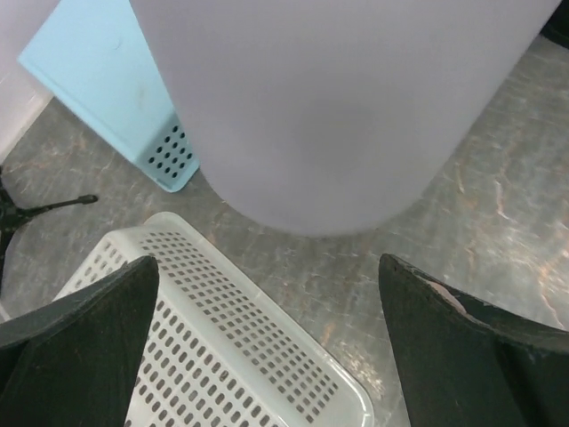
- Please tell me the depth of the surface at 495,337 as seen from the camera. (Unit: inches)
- Roughly 2.9 inches.
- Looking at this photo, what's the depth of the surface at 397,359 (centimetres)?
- Maybe 12.7 centimetres.
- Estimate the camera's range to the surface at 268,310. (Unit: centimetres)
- That's 41.3 centimetres.
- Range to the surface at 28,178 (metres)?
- About 0.558 metres.
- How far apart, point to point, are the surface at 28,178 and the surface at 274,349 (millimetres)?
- I get 460 millimetres.
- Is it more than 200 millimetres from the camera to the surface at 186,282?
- Yep
